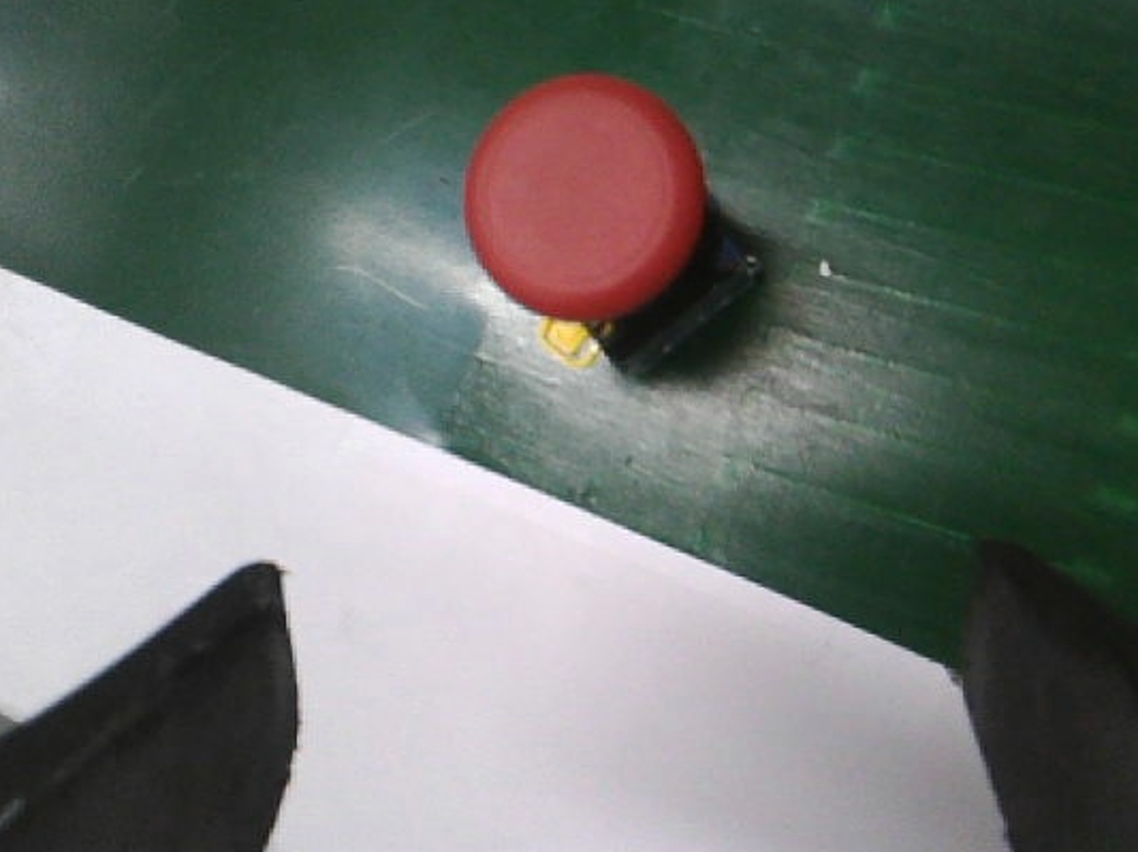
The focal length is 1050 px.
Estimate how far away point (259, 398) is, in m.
0.323
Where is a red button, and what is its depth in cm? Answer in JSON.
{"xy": [588, 195], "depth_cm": 16.7}
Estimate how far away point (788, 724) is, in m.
0.283
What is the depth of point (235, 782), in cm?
9.7
